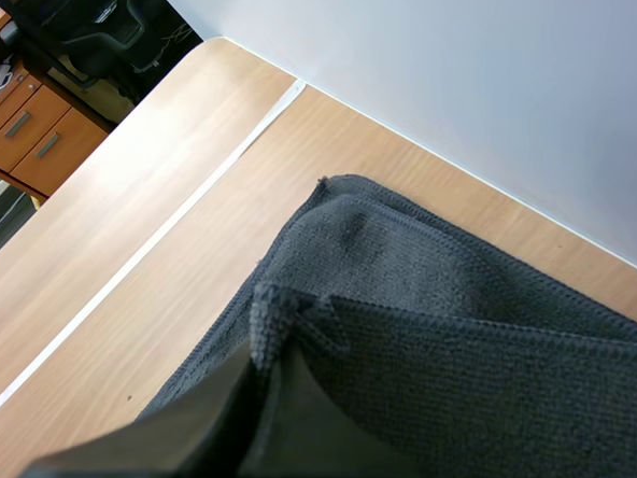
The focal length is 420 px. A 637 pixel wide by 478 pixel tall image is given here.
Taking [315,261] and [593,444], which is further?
[315,261]

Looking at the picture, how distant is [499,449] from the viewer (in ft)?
0.431

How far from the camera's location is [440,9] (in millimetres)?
122

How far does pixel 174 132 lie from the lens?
0.400 m

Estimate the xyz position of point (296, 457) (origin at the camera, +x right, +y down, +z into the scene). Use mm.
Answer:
(-3, 28, 53)

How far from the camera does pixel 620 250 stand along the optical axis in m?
0.158

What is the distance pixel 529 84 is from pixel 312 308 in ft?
0.297

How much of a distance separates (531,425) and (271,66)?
33.4 centimetres

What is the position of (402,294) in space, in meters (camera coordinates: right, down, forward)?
(0.039, 0.025, 0.191)

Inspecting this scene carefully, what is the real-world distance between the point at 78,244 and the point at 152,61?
149.6 cm

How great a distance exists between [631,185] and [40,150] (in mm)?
2180

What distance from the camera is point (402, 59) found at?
16.8 cm

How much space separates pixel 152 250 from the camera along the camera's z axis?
1.070 ft

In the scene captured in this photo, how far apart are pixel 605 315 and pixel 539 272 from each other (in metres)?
0.028

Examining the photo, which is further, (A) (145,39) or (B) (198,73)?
(A) (145,39)

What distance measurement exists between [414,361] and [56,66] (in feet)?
6.631

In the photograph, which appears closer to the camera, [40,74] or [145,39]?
[145,39]

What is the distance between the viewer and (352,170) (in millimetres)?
259

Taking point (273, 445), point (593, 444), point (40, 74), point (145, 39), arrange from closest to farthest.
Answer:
point (273, 445) → point (593, 444) → point (145, 39) → point (40, 74)

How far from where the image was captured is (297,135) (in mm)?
303

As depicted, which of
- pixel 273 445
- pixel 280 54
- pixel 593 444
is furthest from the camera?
pixel 280 54

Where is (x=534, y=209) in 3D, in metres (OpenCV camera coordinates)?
(0.098, -0.013, 0.188)

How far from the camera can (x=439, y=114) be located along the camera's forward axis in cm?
18.5
